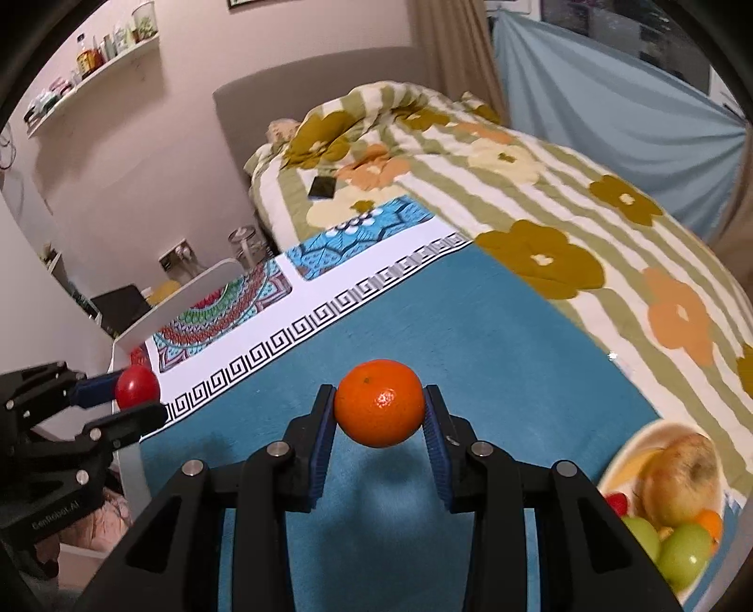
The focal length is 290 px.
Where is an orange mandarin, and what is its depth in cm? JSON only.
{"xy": [379, 403], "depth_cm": 9.9}
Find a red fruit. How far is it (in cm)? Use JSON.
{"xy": [137, 387], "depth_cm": 11.4}
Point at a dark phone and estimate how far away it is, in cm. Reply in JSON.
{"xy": [323, 187], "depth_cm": 79.2}
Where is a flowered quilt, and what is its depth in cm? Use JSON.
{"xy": [541, 198], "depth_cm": 66.1}
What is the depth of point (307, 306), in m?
0.281
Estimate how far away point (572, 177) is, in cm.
71.4
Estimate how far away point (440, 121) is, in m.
0.939
